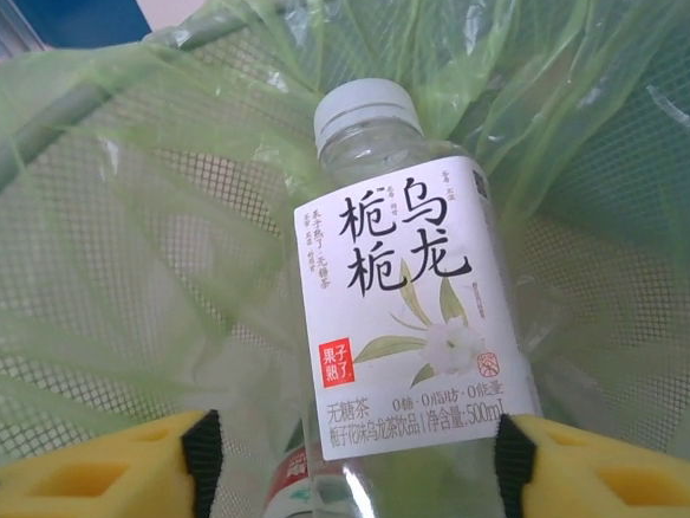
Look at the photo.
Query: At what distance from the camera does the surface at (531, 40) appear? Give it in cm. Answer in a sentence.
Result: The depth of the surface at (531, 40) is 15.7 centimetres.
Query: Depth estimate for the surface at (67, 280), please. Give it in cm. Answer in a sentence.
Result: The surface at (67, 280) has a depth from the camera of 14.7 centimetres.
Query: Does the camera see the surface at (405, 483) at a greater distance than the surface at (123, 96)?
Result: No.
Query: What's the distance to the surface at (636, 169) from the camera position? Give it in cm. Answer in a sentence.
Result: The depth of the surface at (636, 169) is 16.8 centimetres.
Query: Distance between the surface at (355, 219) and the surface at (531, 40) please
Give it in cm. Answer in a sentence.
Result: The vector from the surface at (355, 219) to the surface at (531, 40) has a length of 8.7 centimetres.
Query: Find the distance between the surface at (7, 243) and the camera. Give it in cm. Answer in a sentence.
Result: The surface at (7, 243) sits 13.2 centimetres from the camera.
